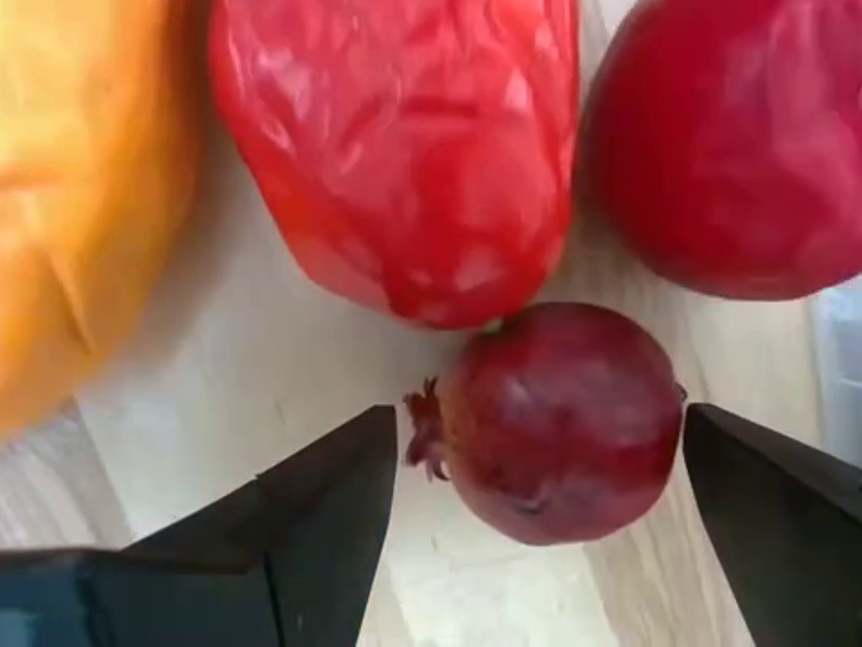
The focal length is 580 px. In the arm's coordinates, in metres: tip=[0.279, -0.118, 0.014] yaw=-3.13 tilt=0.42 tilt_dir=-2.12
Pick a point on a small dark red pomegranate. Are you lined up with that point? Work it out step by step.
Small dark red pomegranate: at (545, 423)
Where the gripper would land: (550, 431)
Offset right in the picture ≈ -0.003 m
Offset up in the picture ≈ 0.003 m
Picture right, in the arm's axes = (cos(yaw), sin(yaw)) = (cos(-3.13), sin(-3.13)) = (-1.000, -0.012)
Picture up, in the arm's axes = (-sin(yaw), cos(yaw)) = (0.012, -1.000)
Move = offset right × picture right + offset up × picture up = -0.003 × (-1.000, -0.012) + 0.003 × (0.012, -1.000) = (0.003, -0.003) m
New position = tip + move = (0.279, -0.118) + (0.003, -0.003) = (0.282, -0.121) m
Distance to move = √(0.003² + (-0.003)²) = 0.004 m
Lined up (within 0.02 m)? 0.004 < 0.02, so yes
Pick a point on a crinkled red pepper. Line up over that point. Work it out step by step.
Crinkled red pepper: at (403, 153)
Where the gripper would land: (550, 431)
Offset right in the picture ≈ -0.028 m
Offset up in the picture ≈ 0.045 m
Picture right, in the arm's axes = (cos(yaw), sin(yaw)) = (cos(-3.13), sin(-3.13)) = (-1.000, -0.012)
Picture up, in the arm's axes = (-sin(yaw), cos(yaw)) = (0.012, -1.000)
Move = offset right × picture right + offset up × picture up = -0.028 × (-1.000, -0.012) + 0.045 × (0.012, -1.000) = (0.029, -0.045) m
New position = tip + move = (0.279, -0.118) + (0.029, -0.045) = (0.308, -0.163) m
Distance to move = √(0.029² + (-0.045)²) = 0.054 m
Lined up already (within 0.02 m)? 0.054 ≥ 0.02, so no
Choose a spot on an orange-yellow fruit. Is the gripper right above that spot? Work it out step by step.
Orange-yellow fruit: at (26, 214)
Where the gripper would land: (550, 431)
Offset right in the picture ≈ -0.078 m
Offset up in the picture ≈ 0.035 m
Picture right, in the arm's axes = (cos(yaw), sin(yaw)) = (cos(-3.13), sin(-3.13)) = (-1.000, -0.012)
Picture up, in the arm's axes = (-sin(yaw), cos(yaw)) = (0.012, -1.000)
Move = offset right × picture right + offset up × picture up = -0.078 × (-1.000, -0.012) + 0.035 × (0.012, -1.000) = (0.078, -0.034) m
New position = tip + move = (0.279, -0.118) + (0.078, -0.034) = (0.357, -0.152) m
Distance to move = √(0.078² + (-0.034)²) = 0.085 m
Lined up (within 0.02 m)? 0.085 ≥ 0.02, so no
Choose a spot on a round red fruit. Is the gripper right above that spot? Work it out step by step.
Round red fruit: at (771, 146)
Where the gripper would land: (550, 431)
Offset right in the picture ≈ 0.030 m
Offset up in the picture ≈ 0.049 m
Picture right, in the arm's axes = (cos(yaw), sin(yaw)) = (cos(-3.13), sin(-3.13)) = (-1.000, -0.012)
Picture up, in the arm's axes = (-sin(yaw), cos(yaw)) = (0.012, -1.000)
Move = offset right × picture right + offset up × picture up = 0.030 × (-1.000, -0.012) + 0.049 × (0.012, -1.000) = (-0.029, -0.049) m
New position = tip + move = (0.279, -0.118) + (-0.029, -0.049) = (0.250, -0.167) m
Distance to move = √((-0.029)² + (-0.049)²) = 0.057 m
Lined up (within 0.02 m)? 0.057 ≥ 0.02, so no
